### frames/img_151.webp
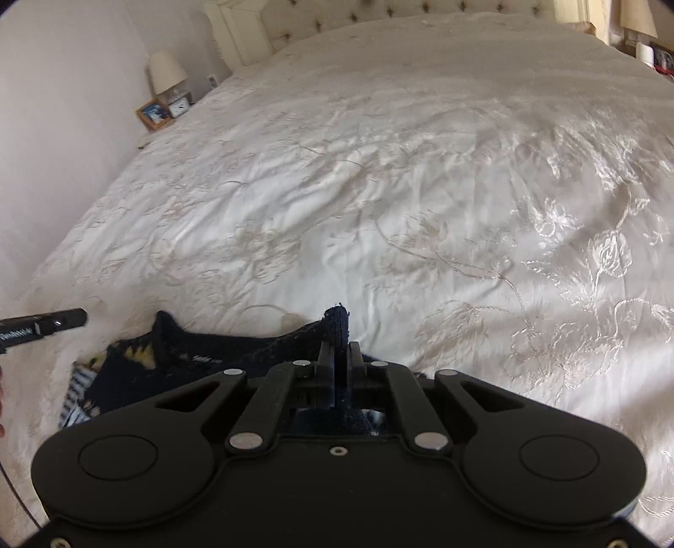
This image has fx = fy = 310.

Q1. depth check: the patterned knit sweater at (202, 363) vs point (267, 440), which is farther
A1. patterned knit sweater at (202, 363)

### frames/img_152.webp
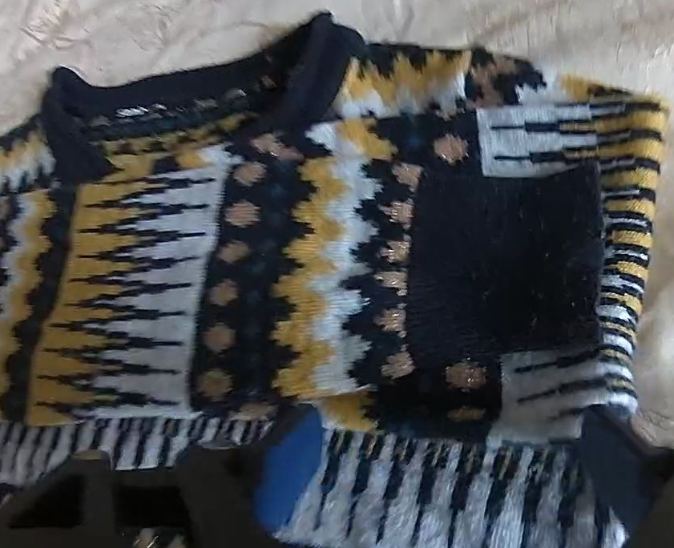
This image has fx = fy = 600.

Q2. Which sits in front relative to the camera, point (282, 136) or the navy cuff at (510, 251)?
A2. navy cuff at (510, 251)

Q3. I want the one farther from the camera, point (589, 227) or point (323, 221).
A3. point (323, 221)

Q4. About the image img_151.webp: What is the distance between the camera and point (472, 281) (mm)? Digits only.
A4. 226

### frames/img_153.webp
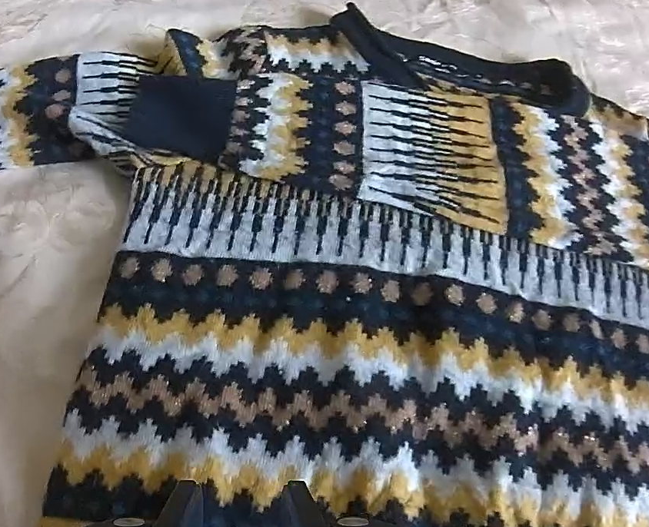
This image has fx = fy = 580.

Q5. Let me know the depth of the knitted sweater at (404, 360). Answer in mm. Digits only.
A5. 270

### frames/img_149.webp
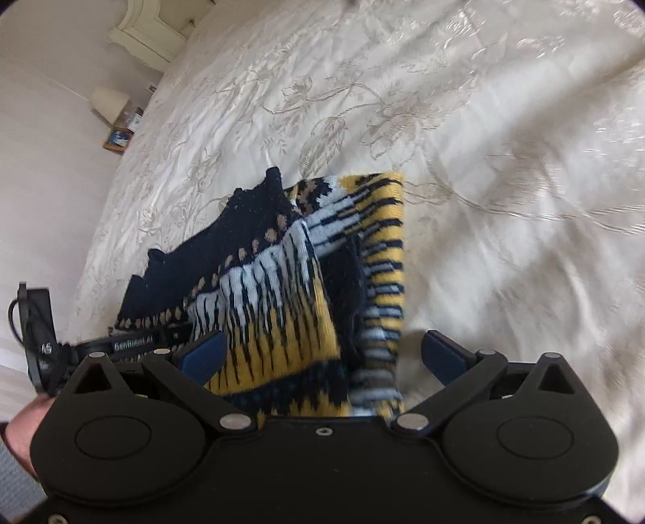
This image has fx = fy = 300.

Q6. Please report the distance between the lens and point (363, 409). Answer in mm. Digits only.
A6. 126

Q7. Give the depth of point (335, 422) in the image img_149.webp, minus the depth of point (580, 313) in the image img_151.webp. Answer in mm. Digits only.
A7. -123

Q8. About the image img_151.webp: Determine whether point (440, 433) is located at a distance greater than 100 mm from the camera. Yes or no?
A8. no

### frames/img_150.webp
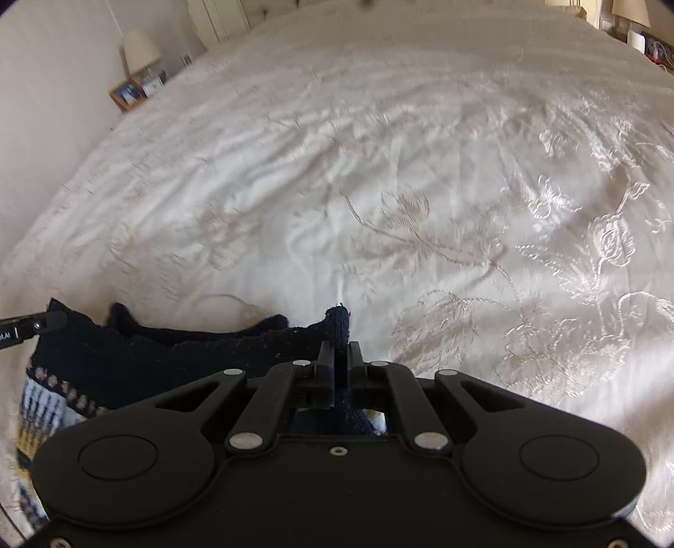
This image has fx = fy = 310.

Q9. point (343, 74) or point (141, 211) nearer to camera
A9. point (141, 211)

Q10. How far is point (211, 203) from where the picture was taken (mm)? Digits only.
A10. 312

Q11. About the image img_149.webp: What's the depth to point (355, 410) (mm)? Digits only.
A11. 127

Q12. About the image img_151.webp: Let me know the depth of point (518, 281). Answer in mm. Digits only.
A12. 215

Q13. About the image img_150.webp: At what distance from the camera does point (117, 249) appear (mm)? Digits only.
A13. 308

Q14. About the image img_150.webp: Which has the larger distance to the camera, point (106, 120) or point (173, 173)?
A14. point (106, 120)

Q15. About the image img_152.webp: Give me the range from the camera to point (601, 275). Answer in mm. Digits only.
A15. 169

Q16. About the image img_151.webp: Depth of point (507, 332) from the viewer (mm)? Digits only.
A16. 193

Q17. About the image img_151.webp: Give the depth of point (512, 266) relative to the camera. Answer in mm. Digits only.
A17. 225

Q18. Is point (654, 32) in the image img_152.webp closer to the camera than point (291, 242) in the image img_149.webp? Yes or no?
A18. no

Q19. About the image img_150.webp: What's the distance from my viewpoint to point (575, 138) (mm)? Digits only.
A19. 259

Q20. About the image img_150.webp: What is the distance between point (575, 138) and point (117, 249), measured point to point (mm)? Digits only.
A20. 555

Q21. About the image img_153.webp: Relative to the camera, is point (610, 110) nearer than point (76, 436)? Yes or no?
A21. no

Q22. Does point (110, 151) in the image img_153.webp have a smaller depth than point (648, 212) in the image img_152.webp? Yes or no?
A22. no

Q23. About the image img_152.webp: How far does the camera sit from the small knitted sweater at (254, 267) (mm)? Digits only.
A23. 214

